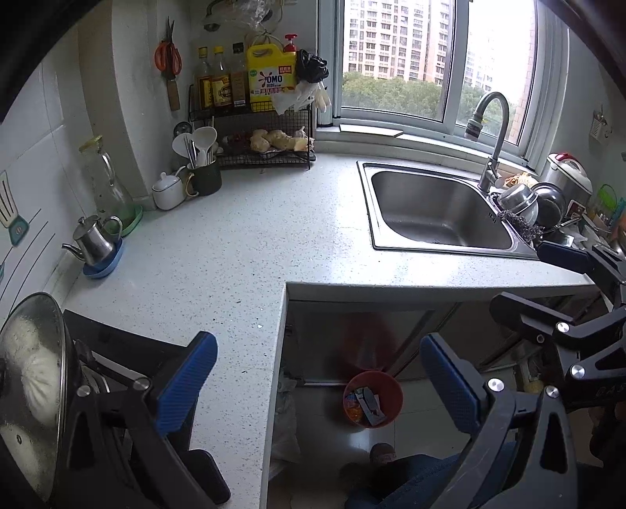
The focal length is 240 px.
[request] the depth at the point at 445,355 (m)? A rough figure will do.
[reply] 0.08 m.
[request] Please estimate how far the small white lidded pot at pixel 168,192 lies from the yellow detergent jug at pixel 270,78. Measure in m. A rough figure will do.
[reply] 0.41 m.
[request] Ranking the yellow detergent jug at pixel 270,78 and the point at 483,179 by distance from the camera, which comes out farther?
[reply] The point at 483,179.
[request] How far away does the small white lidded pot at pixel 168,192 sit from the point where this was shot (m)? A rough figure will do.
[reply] 0.50 m.
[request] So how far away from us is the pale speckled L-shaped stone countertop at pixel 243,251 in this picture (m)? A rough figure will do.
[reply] 0.43 m.
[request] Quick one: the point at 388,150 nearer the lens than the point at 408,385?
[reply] Yes.
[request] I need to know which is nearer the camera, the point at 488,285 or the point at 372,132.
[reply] The point at 488,285.
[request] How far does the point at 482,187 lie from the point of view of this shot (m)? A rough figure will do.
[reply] 0.64 m.
